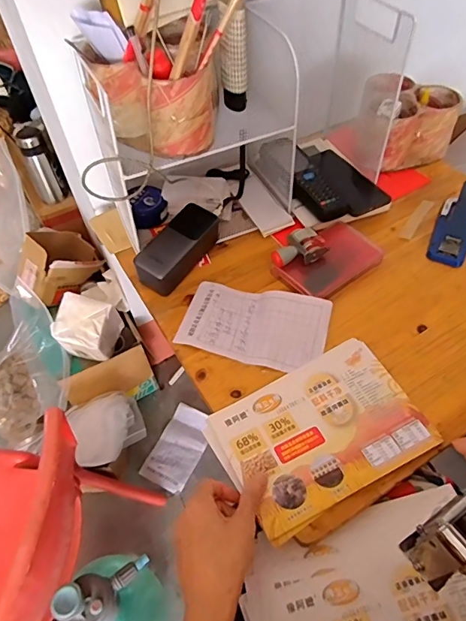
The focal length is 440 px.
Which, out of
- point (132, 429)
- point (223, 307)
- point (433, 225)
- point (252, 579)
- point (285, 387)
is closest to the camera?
point (252, 579)

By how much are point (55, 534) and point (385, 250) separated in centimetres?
58.2

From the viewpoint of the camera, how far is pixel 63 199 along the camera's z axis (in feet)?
3.567

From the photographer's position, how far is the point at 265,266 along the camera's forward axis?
0.615 m

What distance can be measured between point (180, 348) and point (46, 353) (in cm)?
46.1

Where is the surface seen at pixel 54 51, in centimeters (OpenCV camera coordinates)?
(-21.7, -31.5, 53.4)

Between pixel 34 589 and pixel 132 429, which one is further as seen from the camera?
pixel 132 429

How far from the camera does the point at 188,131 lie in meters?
0.509

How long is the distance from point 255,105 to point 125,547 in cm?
85.9

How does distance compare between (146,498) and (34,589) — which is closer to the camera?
(34,589)

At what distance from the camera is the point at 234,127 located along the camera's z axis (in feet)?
2.252

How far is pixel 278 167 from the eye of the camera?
68.9 centimetres

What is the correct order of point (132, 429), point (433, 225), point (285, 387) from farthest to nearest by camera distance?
point (132, 429), point (433, 225), point (285, 387)

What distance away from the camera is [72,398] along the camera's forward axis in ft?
2.792

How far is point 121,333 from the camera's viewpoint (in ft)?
3.067

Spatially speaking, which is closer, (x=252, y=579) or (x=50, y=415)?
(x=252, y=579)

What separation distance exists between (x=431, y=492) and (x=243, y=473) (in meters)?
0.189

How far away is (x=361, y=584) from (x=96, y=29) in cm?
62.2

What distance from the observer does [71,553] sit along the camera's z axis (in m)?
0.588

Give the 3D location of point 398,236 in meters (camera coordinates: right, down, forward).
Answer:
(0.240, -0.108, 0.645)

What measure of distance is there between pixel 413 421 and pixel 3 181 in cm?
105.1

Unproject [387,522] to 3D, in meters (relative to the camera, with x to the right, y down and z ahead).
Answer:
(0.153, 0.210, 0.442)

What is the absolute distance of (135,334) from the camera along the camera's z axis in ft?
3.042
